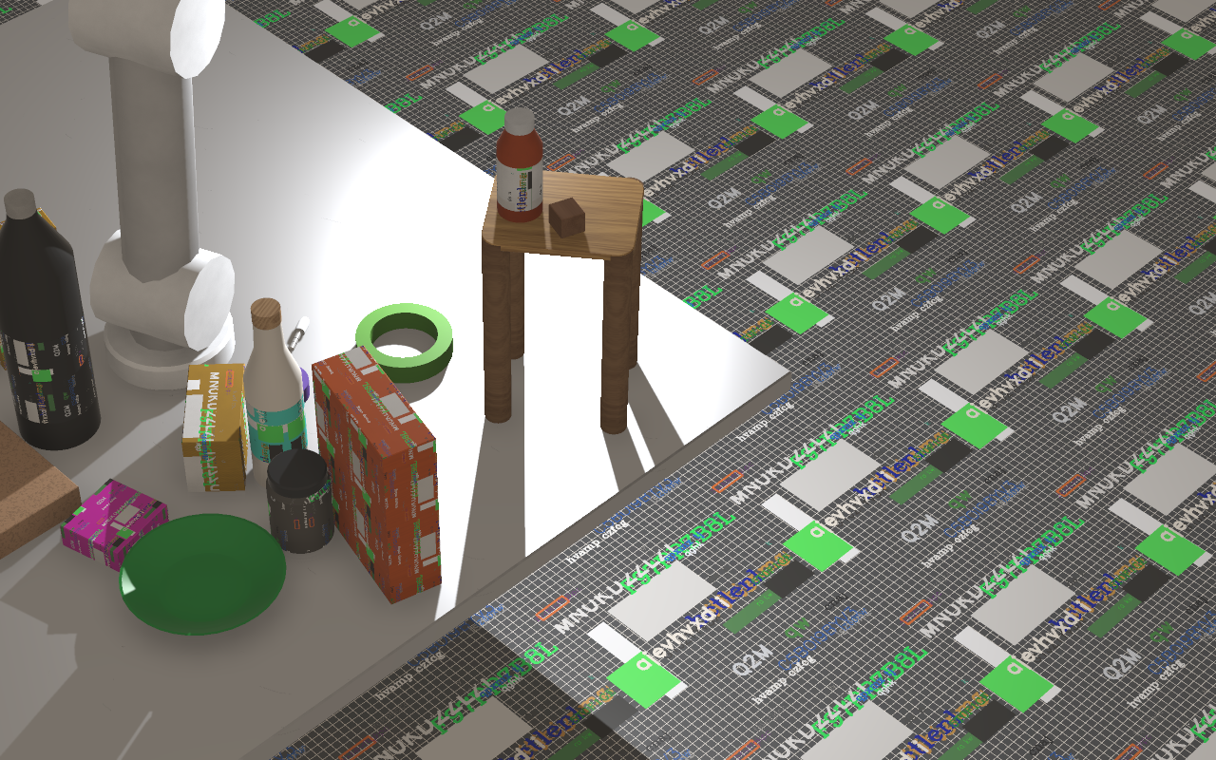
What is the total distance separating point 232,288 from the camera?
2.705m

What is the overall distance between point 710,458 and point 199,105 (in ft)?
3.143

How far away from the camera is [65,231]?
289.0cm

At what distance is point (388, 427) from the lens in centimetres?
235.5

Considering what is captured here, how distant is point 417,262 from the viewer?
2.861m

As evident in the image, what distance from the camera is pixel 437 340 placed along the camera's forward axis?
107.28 inches

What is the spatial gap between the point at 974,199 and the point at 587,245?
1685 mm

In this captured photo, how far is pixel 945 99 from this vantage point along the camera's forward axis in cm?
425.8

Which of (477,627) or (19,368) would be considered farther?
(477,627)

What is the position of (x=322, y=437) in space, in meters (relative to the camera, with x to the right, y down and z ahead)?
(-0.290, 0.058, 2.474)

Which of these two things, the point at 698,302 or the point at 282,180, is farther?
the point at 698,302

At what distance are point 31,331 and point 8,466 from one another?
153 mm

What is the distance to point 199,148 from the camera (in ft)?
9.886

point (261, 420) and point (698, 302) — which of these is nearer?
point (261, 420)

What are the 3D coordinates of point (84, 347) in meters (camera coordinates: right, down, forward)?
(-0.551, -0.034, 2.562)

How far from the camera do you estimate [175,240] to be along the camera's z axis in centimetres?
259.9

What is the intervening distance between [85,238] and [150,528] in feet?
1.676
